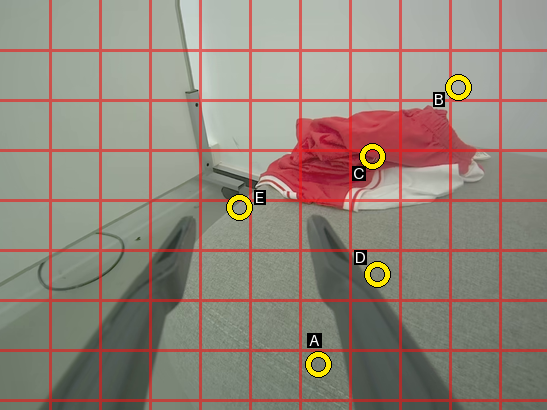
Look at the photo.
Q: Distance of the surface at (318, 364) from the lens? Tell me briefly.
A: Depth: 21.4 centimetres.
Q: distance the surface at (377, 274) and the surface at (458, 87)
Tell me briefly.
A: Somewhere around 54.8 centimetres.
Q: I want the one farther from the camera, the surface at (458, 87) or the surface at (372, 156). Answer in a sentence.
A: The surface at (458, 87) is the more distant one.
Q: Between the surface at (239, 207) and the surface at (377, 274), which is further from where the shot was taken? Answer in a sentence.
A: The surface at (239, 207) is further.
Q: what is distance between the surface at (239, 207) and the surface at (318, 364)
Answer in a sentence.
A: It's about 23.2 centimetres.
